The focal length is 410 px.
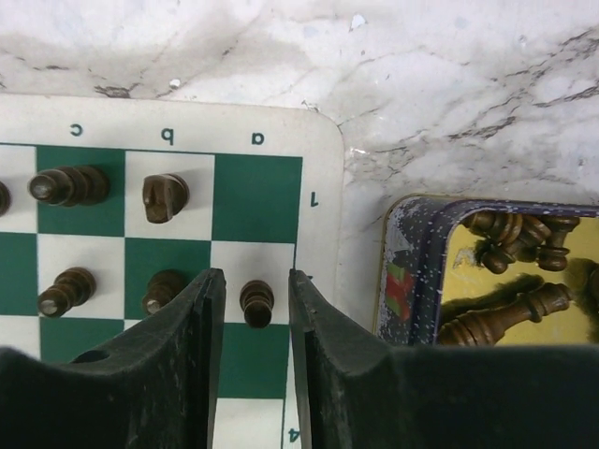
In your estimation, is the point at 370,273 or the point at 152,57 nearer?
the point at 152,57

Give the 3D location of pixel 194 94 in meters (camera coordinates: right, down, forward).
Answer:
(-0.044, -0.054, 0.166)

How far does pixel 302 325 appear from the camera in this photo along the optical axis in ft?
0.308

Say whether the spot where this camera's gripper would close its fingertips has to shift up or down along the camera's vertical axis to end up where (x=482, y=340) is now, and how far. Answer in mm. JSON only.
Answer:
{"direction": "down", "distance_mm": 29}

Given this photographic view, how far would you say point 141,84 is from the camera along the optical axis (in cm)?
16.3

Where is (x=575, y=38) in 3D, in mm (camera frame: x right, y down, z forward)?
(118, -80, 183)

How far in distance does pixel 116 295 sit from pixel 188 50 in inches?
4.27

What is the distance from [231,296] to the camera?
0.180 meters

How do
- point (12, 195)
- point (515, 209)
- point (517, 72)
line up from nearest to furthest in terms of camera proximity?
point (515, 209) < point (12, 195) < point (517, 72)

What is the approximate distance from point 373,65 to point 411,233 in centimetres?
7.4

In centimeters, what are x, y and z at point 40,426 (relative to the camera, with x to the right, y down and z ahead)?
(-2.5, 1.9, 3.7)

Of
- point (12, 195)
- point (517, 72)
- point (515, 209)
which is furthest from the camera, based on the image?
point (517, 72)

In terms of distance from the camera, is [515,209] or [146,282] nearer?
[515,209]

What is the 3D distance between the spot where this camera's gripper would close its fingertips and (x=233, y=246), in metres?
0.032

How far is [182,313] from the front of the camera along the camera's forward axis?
9.6 cm

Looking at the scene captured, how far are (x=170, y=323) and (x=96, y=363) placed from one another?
0.028 metres

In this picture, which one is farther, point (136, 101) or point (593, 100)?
point (593, 100)

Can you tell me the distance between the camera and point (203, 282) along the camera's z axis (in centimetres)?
12.4

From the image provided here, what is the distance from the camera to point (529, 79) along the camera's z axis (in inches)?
7.20

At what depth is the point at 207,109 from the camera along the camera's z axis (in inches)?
6.56

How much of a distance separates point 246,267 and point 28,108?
0.112 m

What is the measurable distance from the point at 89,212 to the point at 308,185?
0.094 m

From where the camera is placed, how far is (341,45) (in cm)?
17.1

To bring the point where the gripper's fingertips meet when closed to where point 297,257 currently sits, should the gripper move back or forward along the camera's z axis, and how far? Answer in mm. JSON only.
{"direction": "forward", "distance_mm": 32}

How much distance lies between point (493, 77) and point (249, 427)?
19.2 cm

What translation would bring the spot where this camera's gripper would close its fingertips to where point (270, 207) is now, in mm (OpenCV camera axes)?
(4, -27, 28)

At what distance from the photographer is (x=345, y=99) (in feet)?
0.572
